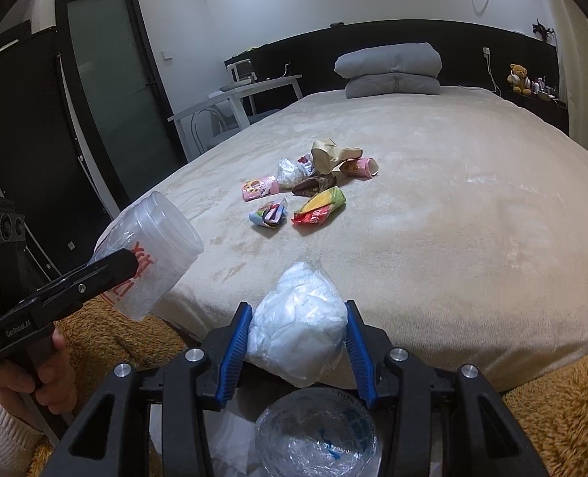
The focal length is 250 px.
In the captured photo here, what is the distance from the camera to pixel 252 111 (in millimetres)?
2111

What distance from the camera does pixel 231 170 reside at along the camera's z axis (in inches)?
23.23

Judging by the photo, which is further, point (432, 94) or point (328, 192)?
point (432, 94)

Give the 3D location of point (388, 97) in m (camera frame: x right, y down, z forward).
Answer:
(0.506, -0.766, 1.115)

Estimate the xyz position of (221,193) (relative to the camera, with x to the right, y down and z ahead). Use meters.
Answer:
(-0.144, -0.090, 0.471)

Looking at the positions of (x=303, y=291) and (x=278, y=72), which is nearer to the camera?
(x=303, y=291)

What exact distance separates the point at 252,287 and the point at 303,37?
2.124 m

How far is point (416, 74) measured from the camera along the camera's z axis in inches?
44.08

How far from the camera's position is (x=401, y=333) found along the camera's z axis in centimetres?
20.5

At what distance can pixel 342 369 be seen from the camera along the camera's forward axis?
0.260m

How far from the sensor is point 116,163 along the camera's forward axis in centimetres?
117.2

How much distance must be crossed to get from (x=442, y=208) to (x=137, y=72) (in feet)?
6.121

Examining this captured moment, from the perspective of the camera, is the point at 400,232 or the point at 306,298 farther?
the point at 400,232

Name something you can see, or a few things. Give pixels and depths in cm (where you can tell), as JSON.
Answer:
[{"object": "clear liner", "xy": [318, 440]}, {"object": "fluffy brown rug", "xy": [560, 403]}, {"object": "cup", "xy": [156, 238], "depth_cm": 13.4}]

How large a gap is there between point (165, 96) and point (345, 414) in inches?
79.00

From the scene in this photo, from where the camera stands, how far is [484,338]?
0.167 meters

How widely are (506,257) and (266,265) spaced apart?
284 mm

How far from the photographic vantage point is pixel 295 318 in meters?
0.093
